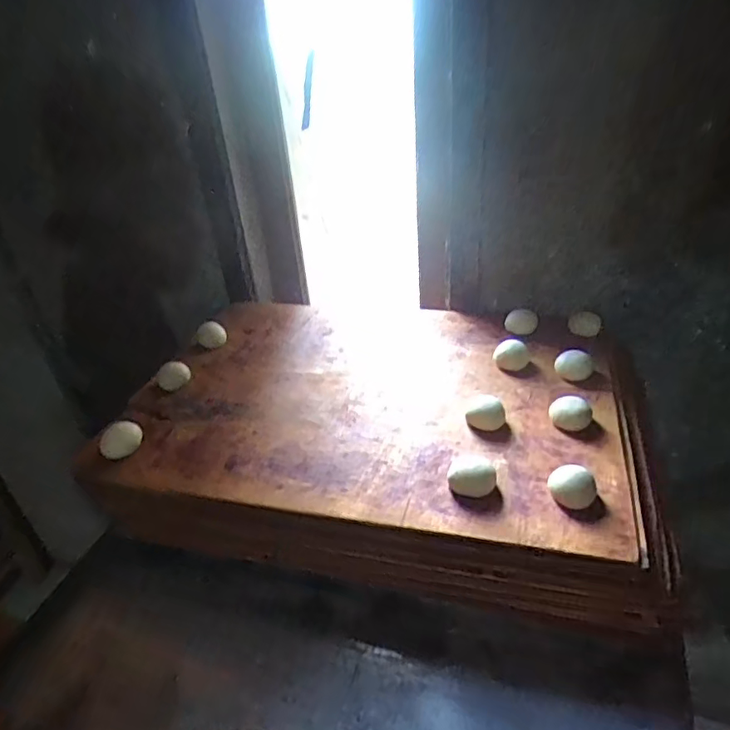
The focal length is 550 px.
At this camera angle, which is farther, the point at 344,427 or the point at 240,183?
the point at 240,183

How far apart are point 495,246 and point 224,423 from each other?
49.4cm

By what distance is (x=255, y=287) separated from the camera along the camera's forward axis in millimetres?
1005

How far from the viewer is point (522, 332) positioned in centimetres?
82.0

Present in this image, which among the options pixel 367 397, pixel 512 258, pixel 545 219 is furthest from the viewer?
pixel 512 258

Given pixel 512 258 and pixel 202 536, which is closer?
pixel 202 536

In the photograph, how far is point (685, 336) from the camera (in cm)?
84.4

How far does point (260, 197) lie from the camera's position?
0.97 metres

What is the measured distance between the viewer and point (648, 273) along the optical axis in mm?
806

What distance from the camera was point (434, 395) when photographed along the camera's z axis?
687 millimetres

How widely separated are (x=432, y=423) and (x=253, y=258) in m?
0.53

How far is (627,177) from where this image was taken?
0.74m

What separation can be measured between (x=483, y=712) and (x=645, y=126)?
0.65m

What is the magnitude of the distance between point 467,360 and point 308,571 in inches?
13.62

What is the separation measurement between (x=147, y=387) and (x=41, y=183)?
0.58 m

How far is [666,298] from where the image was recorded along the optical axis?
2.714 ft

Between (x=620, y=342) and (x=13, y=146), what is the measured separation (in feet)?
3.71

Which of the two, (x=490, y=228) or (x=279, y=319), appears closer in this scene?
(x=490, y=228)

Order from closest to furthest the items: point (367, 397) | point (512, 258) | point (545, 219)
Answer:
point (367, 397)
point (545, 219)
point (512, 258)

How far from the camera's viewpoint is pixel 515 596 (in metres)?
0.53

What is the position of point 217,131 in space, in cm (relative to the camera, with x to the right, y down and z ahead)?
(-23.3, -36.9, 86.4)

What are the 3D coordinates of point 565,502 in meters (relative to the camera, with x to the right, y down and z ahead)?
(0.192, 0.131, 0.522)

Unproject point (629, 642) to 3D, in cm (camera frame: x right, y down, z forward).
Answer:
(24.4, 25.5, 50.4)
